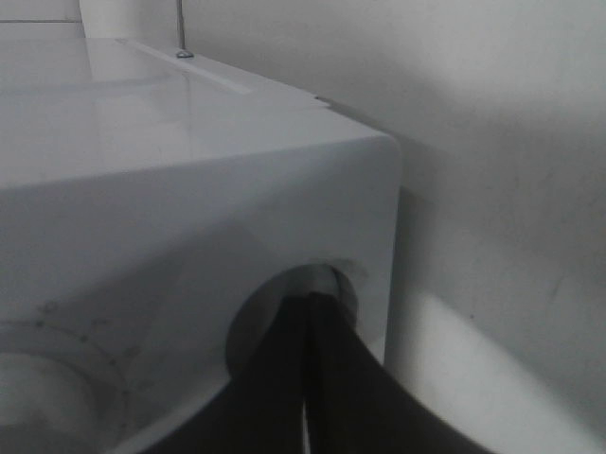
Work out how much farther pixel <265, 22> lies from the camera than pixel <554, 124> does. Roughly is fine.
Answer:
11 cm.
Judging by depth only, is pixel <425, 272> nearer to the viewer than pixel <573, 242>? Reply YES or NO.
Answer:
NO.
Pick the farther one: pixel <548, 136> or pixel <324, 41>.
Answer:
Pixel <324, 41>.
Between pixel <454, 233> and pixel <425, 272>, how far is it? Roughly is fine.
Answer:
2 cm.
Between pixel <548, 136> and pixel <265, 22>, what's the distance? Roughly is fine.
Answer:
14 cm.
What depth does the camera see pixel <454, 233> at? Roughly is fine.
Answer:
12 cm.
